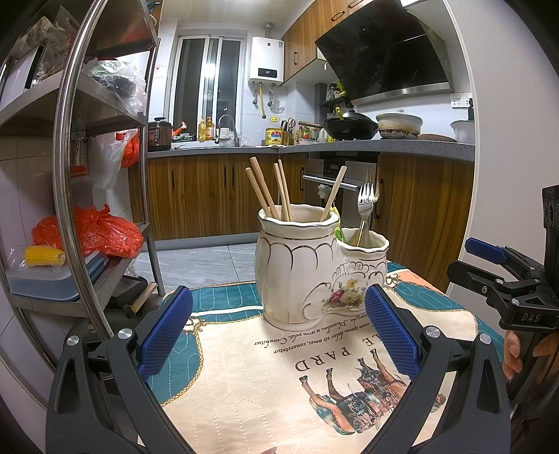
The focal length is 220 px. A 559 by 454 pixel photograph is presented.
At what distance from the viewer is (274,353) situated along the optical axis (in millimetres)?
197

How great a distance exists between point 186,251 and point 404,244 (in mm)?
1482

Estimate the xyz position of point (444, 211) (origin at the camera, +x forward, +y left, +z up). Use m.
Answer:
(0.457, -0.462, 0.049)

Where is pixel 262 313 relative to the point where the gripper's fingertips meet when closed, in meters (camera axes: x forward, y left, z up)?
(0.127, 0.018, -0.072)

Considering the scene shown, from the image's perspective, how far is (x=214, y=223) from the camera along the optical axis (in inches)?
64.38

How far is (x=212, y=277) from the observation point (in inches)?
50.27

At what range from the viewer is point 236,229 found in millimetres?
1711

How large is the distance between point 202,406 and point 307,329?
0.148m

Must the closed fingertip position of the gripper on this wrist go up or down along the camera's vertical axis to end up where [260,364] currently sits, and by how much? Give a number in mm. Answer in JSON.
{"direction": "down", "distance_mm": 98}

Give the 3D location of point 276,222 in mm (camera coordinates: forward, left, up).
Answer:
(196, 0, 6)

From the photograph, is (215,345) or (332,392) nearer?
(332,392)

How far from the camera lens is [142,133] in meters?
0.639

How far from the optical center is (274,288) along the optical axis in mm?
209

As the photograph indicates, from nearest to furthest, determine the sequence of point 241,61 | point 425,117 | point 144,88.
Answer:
point 144,88 → point 425,117 → point 241,61

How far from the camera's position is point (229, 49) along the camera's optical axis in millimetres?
1724

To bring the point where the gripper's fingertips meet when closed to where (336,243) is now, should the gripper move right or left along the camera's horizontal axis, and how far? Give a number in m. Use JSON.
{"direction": "right", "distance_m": 0.064}

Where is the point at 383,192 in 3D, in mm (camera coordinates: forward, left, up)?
(691, -381, 132)

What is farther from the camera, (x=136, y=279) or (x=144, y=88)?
(x=136, y=279)

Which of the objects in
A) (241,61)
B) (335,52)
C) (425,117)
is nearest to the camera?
(425,117)

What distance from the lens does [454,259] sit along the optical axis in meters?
0.431

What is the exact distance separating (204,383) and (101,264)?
1.362 ft

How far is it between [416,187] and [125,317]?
1.018 metres

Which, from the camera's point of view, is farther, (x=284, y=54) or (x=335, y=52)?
(x=284, y=54)

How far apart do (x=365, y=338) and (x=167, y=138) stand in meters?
1.803

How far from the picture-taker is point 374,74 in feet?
3.323

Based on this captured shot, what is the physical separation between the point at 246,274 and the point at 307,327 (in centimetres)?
113.2

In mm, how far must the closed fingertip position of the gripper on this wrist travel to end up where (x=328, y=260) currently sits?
91
